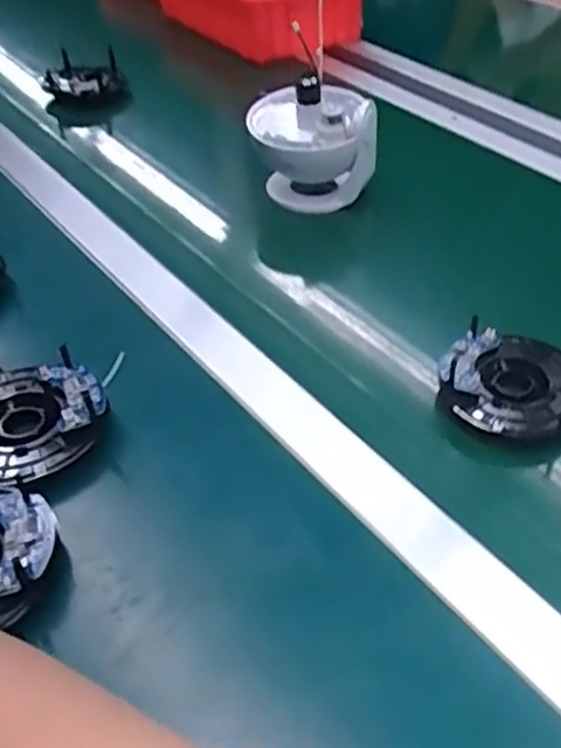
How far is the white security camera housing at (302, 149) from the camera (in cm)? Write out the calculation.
Edges: (245, 126), (377, 126)
Actual size ≈ 13.0 cm
Size in pixels = 377 - 245 = 132 px
Focal length ≈ 730 px
Distance from the camera = focal length × actual size / size in pixels = 730 × 13.0 / 132 = 71.9 cm
